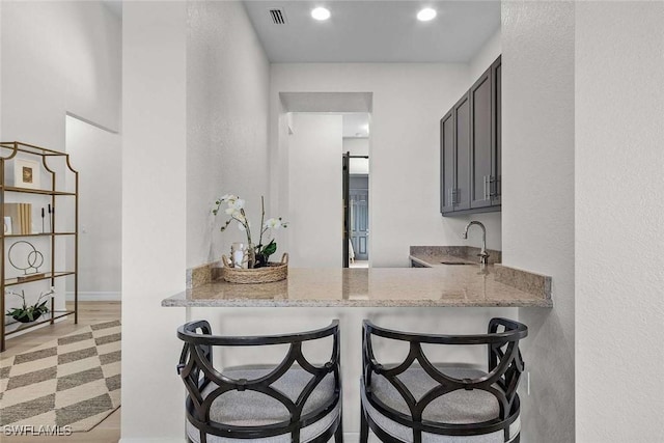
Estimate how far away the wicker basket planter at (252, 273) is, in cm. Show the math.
Edge pixels: (222, 270), (288, 267)
Physical span: about 31.6 cm
Span in the image = sqrt((288 - 222)^2 + (270 - 267)^2) = 66 px
Focal length: about 380 px
Distance = focal length * physical span / span in the image = 380 * 31.6 / 66 = 181.9 cm
